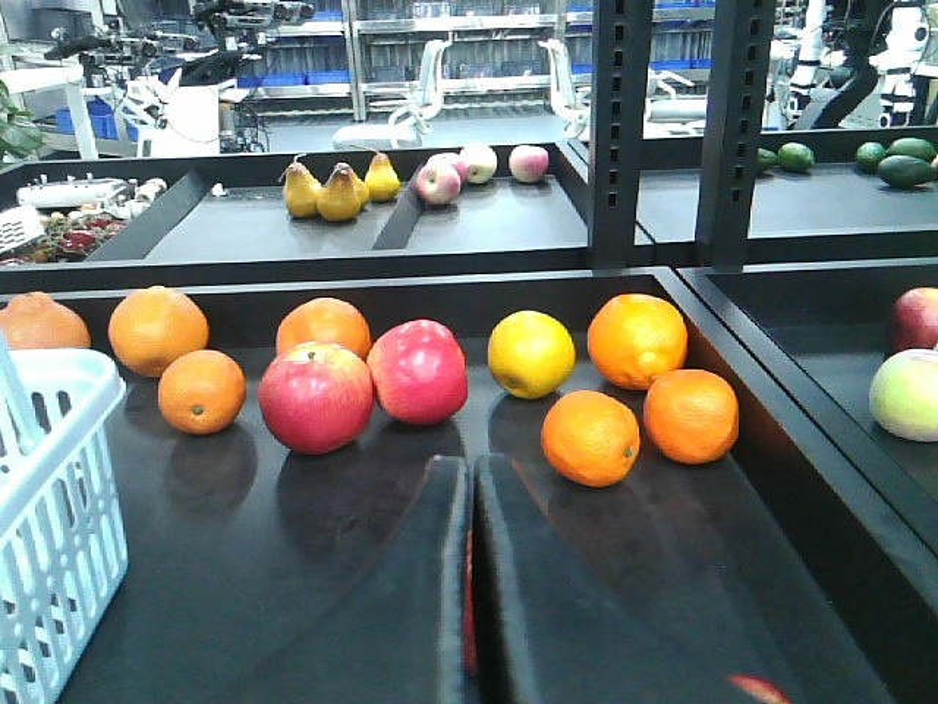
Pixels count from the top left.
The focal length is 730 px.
How far is the basket at x=63, y=546 from the end effector fingertips, in millimetres? Return JSON. Answer: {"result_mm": 367}
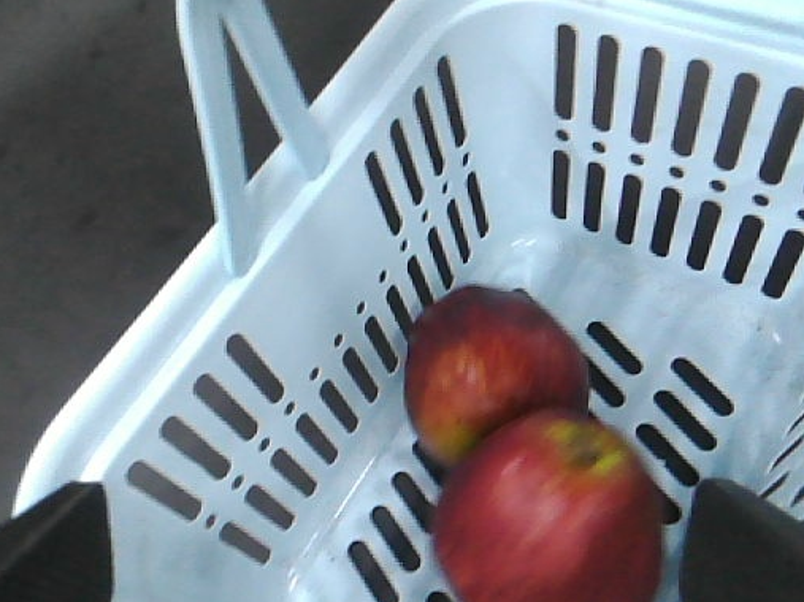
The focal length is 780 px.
How far is the basket from the end effector fingertips, in millimetres? Return JSON. Answer: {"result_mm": 239}
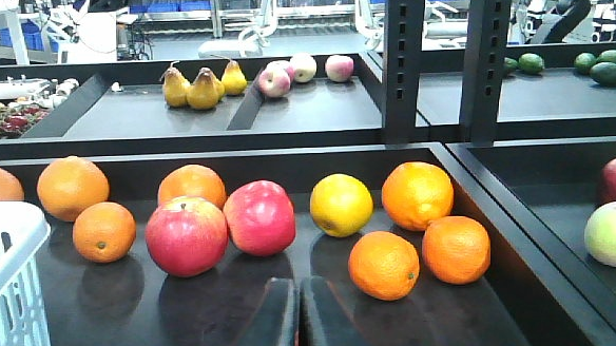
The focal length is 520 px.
How far is the basket at x=4, y=341 from the end effector fingertips, in millimetres? Return JSON. Answer: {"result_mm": 368}
